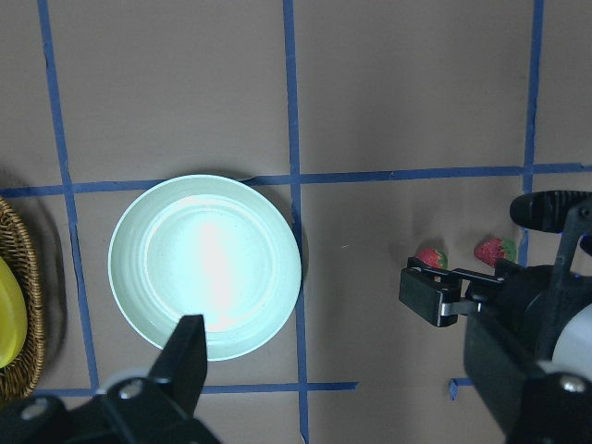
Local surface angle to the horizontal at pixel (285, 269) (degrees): 27
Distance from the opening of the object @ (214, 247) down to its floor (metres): 0.019
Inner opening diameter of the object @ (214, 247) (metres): 0.184
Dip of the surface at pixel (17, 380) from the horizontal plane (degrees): 34
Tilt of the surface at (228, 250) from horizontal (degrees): 1
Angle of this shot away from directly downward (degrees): 11
